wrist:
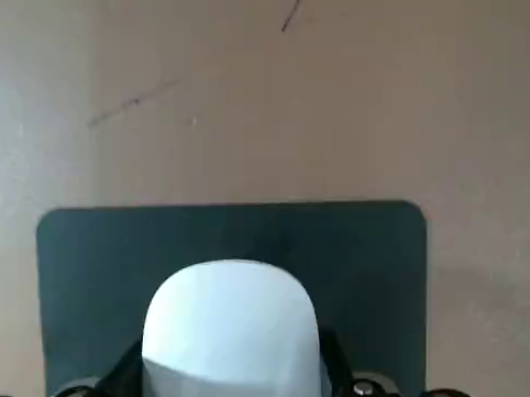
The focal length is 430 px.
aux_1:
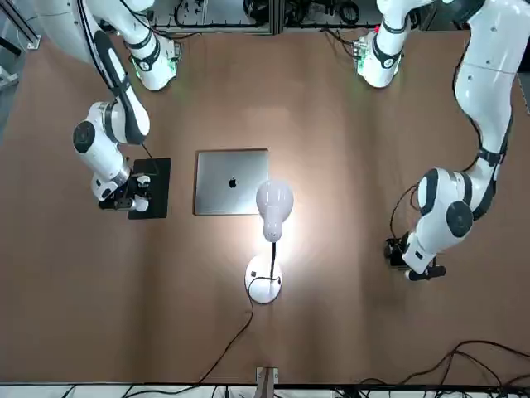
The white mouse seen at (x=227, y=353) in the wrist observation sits 13 centimeters from the camera.
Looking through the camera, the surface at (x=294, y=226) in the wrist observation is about 17 centimeters away.
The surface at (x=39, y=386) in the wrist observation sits 18 centimeters from the camera.
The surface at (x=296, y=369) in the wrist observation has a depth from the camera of 13 centimeters.
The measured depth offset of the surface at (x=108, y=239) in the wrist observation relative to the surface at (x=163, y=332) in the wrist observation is 5 centimeters.
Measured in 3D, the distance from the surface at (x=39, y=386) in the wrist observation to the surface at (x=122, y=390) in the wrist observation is 10 centimeters.
